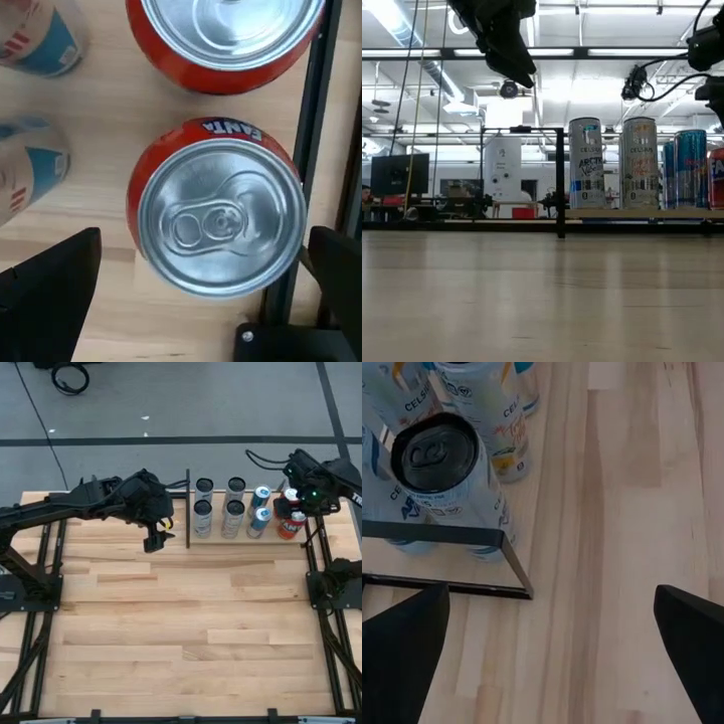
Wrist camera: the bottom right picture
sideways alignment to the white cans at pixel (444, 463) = 6.1 centimetres to the left
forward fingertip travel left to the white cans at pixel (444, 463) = 9.6 centimetres
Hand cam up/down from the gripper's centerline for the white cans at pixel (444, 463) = up
